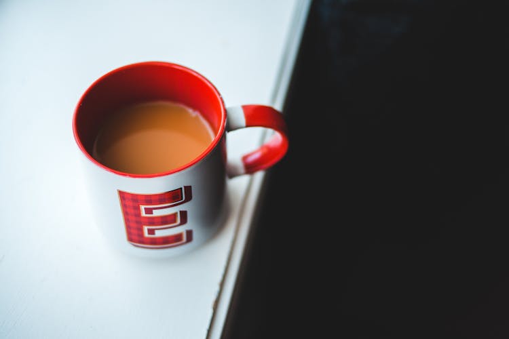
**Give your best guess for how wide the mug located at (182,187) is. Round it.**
4 in

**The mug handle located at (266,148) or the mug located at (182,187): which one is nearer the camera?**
The mug

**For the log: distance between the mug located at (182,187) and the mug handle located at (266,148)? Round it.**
3 in

